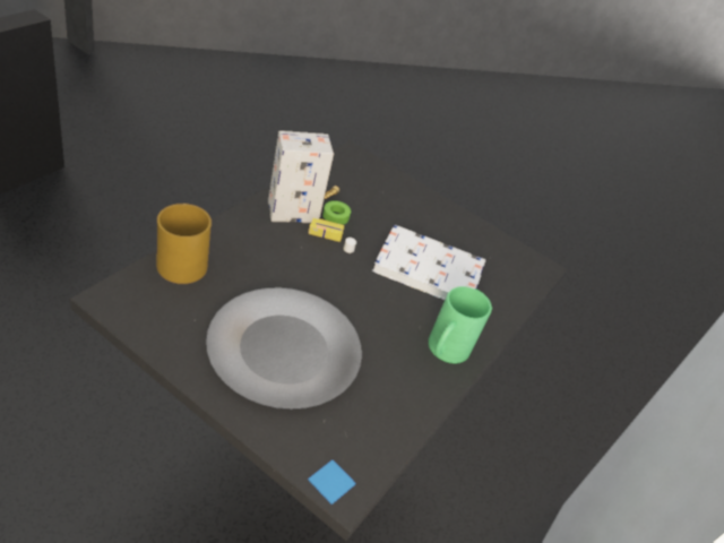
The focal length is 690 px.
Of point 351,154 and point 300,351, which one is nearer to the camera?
point 300,351

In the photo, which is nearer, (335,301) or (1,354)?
(335,301)

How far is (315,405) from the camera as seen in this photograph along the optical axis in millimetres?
1061

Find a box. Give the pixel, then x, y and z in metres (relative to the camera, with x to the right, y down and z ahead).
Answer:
(326, 229), at (-0.071, -0.084, 1.365)

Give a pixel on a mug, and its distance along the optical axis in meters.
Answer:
(182,251), 1.155 meters

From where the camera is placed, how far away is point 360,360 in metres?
1.147

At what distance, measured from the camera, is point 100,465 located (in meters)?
1.629

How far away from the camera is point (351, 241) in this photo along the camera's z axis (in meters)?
1.354

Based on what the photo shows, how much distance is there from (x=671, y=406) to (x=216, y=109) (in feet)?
7.219

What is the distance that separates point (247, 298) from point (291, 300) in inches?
3.07

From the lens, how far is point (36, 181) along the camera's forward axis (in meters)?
2.299

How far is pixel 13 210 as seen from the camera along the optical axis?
2.176 m

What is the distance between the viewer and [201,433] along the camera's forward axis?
1749mm

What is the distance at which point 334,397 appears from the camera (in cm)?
108.0

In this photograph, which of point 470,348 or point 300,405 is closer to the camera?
point 300,405

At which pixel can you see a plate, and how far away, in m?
(284, 347), 1.146 m

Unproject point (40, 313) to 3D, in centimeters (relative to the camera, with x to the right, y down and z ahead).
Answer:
(-90.0, 11.9, 191.0)

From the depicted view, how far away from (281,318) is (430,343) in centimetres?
26.7

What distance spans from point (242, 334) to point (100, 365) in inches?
33.81

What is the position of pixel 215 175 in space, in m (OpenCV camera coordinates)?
(-0.540, -0.352, 2.528)
